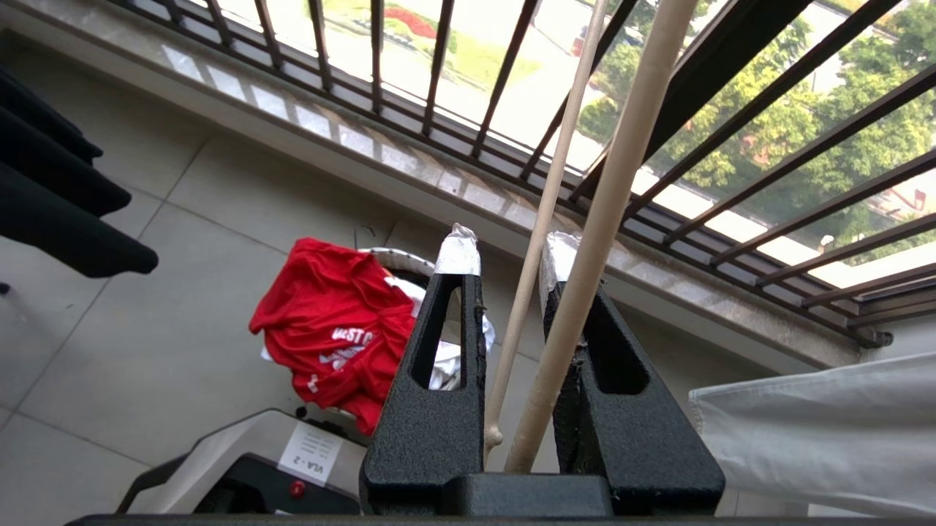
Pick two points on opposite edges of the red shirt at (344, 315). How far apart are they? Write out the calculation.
Actual span ≈ 30.9 cm
Endpoints: (300, 395), (375, 259)
Apparent span = √((375 − 300)² + (395 − 259)²) = 155 px
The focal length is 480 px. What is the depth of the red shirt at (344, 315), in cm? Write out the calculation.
Depth = focal length × actual span ÷ apparent span = 480 × 30.9 ÷ 155 = 95.7 cm
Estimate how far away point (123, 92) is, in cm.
139.7
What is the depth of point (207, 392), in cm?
121.5
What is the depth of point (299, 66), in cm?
114.0
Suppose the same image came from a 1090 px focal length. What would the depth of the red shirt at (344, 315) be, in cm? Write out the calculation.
Depth = focal length × actual span ÷ apparent span = 1090 × 30.9 ÷ 155 = 217.3 cm
